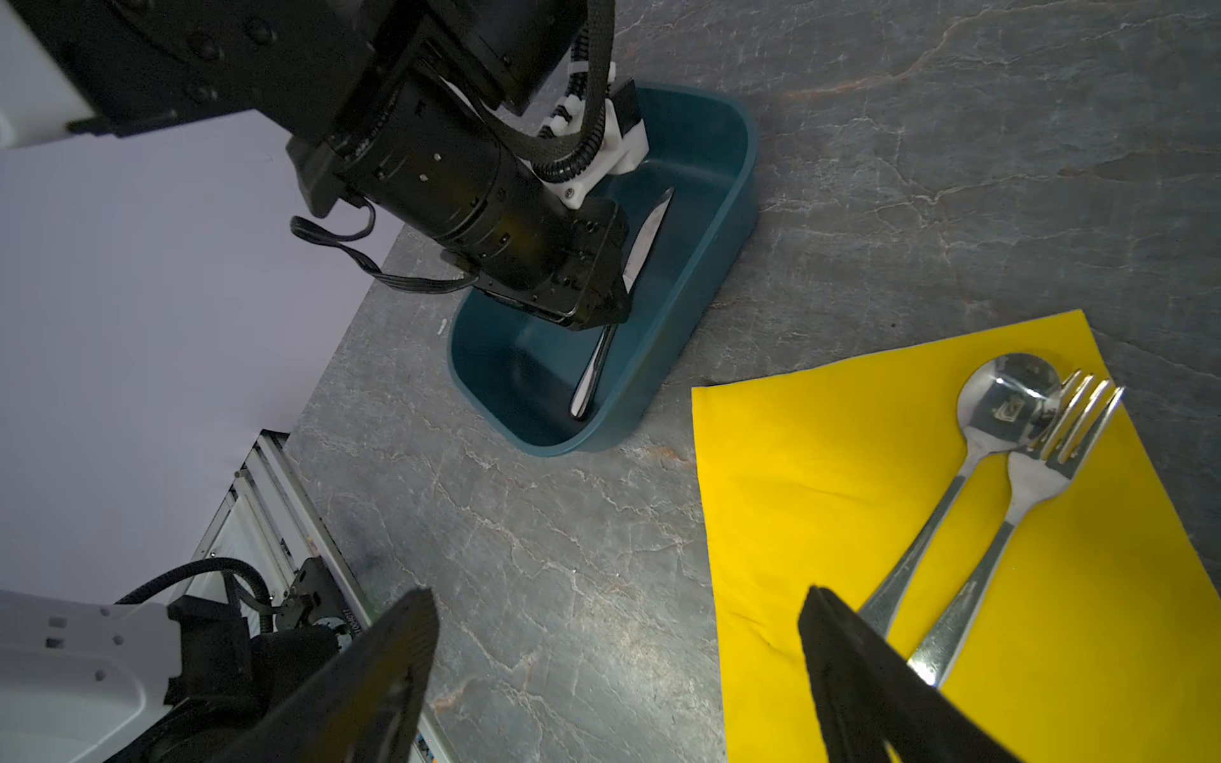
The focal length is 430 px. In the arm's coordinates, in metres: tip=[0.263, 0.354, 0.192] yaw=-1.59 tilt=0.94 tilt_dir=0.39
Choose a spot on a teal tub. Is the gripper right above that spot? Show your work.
Teal tub: at (700, 264)
Spot straight below the gripper: (764, 569)
Offset right in the picture ≈ -0.004 m
Offset up in the picture ≈ 0.153 m
Picture right, in the arm's axes = (cos(yaw), sin(yaw)) = (cos(-1.59), sin(-1.59)) = (-0.019, -1.000)
Picture up, in the arm's axes = (-sin(yaw), cos(yaw)) = (1.000, -0.019)
Move = offset right · picture right + offset up · picture up = -0.004 · (-0.019, -1.000) + 0.153 · (1.000, -0.019) = (0.153, 0.001) m
Target = tip + move = (0.263, 0.354) + (0.153, 0.001) = (0.416, 0.355) m
Distance to move = √(0.153² + 0.001²) = 0.153 m
Lined up (within 0.02 m)? 0.153 ≥ 0.02, so no
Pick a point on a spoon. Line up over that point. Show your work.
Spoon: at (1003, 399)
Spot straight below the gripper: (764, 569)
Offset right in the picture ≈ 0.121 m
Offset up in the picture ≈ 0.070 m
Picture right, in the arm's axes = (cos(yaw), sin(yaw)) = (cos(-1.59), sin(-1.59)) = (-0.019, -1.000)
Picture up, in the arm's axes = (-sin(yaw), cos(yaw)) = (1.000, -0.019)
Move = offset right · picture right + offset up · picture up = 0.121 · (-0.019, -1.000) + 0.070 · (1.000, -0.019) = (0.068, -0.122) m
Target = tip + move = (0.263, 0.354) + (0.068, -0.122) = (0.331, 0.232) m
Distance to move = √(0.068² + (-0.122)²) = 0.140 m
Lined up before moving (within 0.02 m)? 0.140 ≥ 0.02, so no
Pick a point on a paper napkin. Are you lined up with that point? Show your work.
Paper napkin: at (825, 475)
Spot straight below the gripper: (764, 569)
Offset right in the picture ≈ 0.039 m
Offset up in the picture ≈ 0.046 m
Picture right, in the arm's axes = (cos(yaw), sin(yaw)) = (cos(-1.59), sin(-1.59)) = (-0.019, -1.000)
Picture up, in the arm's axes = (-sin(yaw), cos(yaw)) = (1.000, -0.019)
Move = offset right · picture right + offset up · picture up = 0.039 · (-0.019, -1.000) + 0.046 · (1.000, -0.019) = (0.045, -0.040) m
Target = tip + move = (0.263, 0.354) + (0.045, -0.040) = (0.308, 0.314) m
Distance to move = √(0.045² + (-0.040)²) = 0.060 m
Lined up (within 0.02 m)? 0.060 ≥ 0.02, so no
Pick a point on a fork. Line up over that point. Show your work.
Fork: at (1037, 472)
Spot straight below the gripper: (764, 569)
Offset right in the picture ≈ 0.128 m
Offset up in the picture ≈ 0.039 m
Picture right, in the arm's axes = (cos(yaw), sin(yaw)) = (cos(-1.59), sin(-1.59)) = (-0.019, -1.000)
Picture up, in the arm's axes = (-sin(yaw), cos(yaw)) = (1.000, -0.019)
Move = offset right · picture right + offset up · picture up = 0.128 · (-0.019, -1.000) + 0.039 · (1.000, -0.019) = (0.037, -0.129) m
Target = tip + move = (0.263, 0.354) + (0.037, -0.129) = (0.300, 0.225) m
Distance to move = √(0.037² + (-0.129)²) = 0.134 m
Lined up before moving (within 0.02 m)? 0.134 ≥ 0.02, so no
